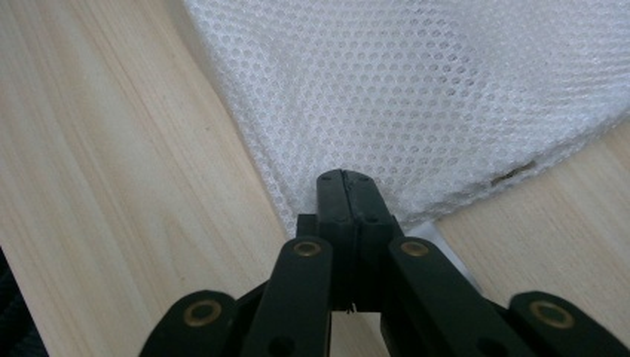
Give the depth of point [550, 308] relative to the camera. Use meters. About 0.053 meters.
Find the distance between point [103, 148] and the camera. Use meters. About 0.132 meters.
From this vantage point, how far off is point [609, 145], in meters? About 0.110 meters.
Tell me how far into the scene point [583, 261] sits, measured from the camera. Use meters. About 0.107 meters.
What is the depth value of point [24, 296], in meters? About 0.127 meters.
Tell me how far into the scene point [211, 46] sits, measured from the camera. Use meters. About 0.110 meters.
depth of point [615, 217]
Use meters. About 0.107 meters.
